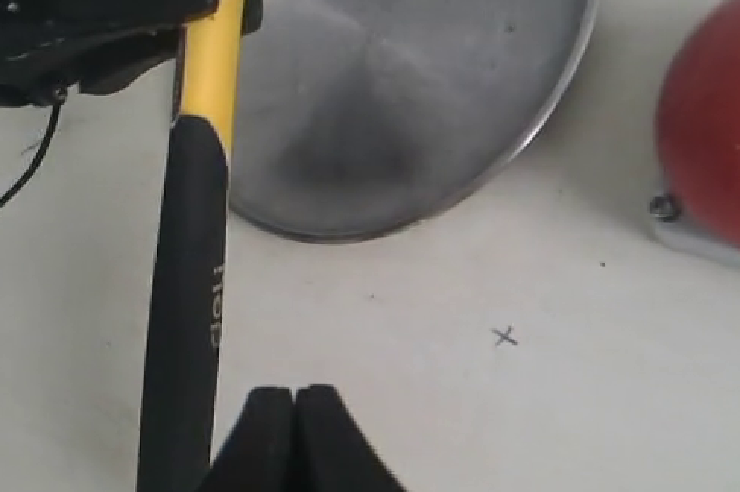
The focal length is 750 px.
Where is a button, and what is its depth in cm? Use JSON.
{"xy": [722, 126], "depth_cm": 19.8}
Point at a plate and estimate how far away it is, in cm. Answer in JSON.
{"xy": [441, 35], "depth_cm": 31.7}
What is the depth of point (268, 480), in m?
0.087
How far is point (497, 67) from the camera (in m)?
0.296
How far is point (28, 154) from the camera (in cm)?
47.3
